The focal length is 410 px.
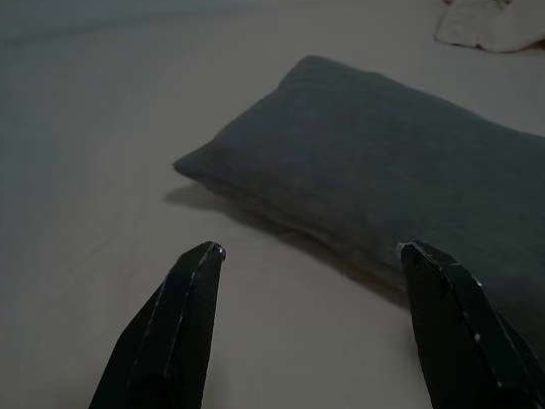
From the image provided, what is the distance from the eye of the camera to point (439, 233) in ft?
1.072

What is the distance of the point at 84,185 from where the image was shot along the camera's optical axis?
0.504 m

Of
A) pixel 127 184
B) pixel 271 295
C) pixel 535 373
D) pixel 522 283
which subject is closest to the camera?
pixel 535 373

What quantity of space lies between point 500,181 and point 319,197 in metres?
0.160

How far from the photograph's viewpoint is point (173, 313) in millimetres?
78

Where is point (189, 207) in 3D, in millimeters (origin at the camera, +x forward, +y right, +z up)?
(475, -95, -4)

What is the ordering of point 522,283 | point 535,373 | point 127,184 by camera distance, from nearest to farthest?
point 535,373 < point 522,283 < point 127,184

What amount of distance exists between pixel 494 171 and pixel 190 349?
36.0 centimetres

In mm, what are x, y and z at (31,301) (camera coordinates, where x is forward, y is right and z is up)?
(406, -236, -95)

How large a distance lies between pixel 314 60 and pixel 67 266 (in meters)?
0.363

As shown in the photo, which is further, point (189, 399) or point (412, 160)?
point (412, 160)

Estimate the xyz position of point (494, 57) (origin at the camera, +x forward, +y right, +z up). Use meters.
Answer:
(0.768, 0.419, 0.279)

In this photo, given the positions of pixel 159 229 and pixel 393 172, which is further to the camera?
pixel 159 229

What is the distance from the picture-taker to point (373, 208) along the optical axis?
341 millimetres

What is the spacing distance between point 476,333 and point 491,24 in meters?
0.922

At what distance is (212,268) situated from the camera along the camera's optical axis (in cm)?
10.4

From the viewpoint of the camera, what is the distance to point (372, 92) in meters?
0.430

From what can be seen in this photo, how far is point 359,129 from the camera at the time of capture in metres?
0.379

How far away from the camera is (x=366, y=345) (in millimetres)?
370

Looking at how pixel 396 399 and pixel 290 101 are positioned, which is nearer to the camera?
pixel 396 399

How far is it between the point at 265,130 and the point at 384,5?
0.620 meters

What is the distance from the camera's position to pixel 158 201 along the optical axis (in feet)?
1.581

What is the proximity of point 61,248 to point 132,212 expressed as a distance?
0.083 metres
